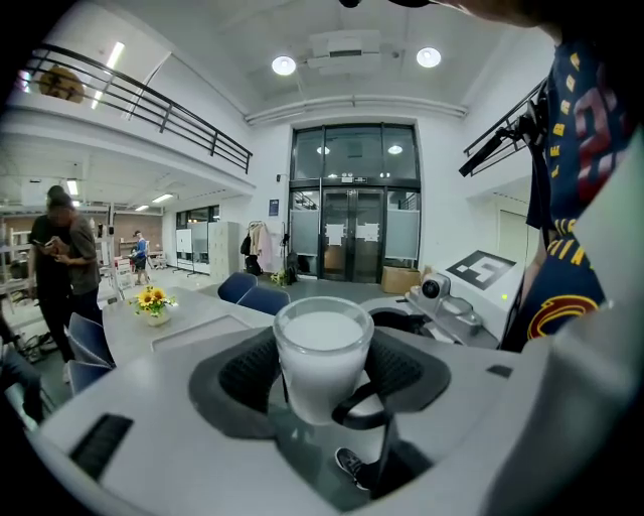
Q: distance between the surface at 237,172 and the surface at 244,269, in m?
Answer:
2.76 meters.
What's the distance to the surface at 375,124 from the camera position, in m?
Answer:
3.56 meters.
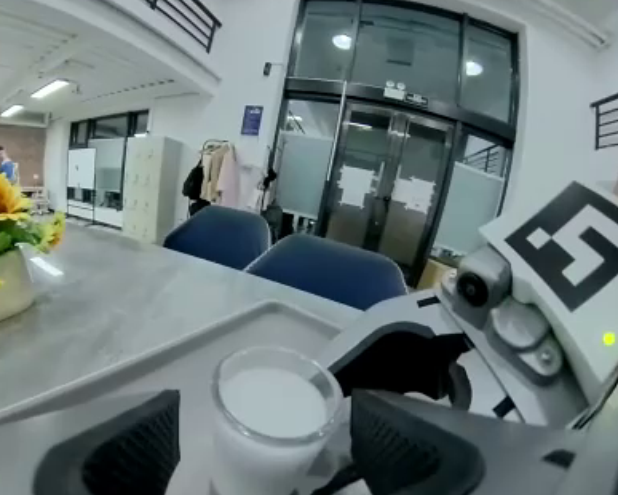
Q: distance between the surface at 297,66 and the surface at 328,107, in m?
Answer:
0.94 meters.
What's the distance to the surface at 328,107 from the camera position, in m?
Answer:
3.55 meters.
